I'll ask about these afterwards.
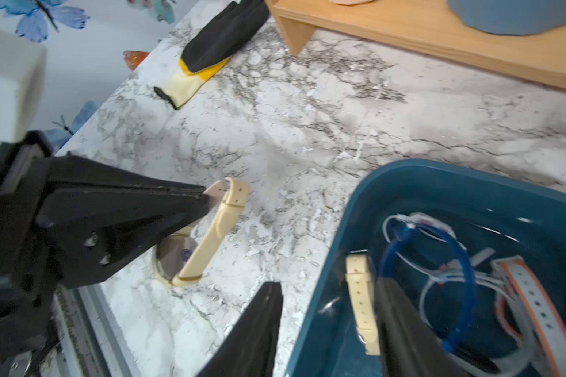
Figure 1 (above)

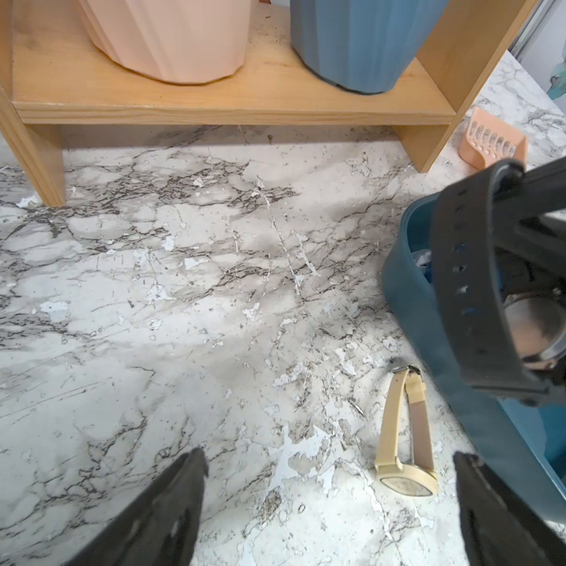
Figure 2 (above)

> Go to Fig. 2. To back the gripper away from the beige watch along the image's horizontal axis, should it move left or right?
left
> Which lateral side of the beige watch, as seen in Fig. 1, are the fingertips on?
right
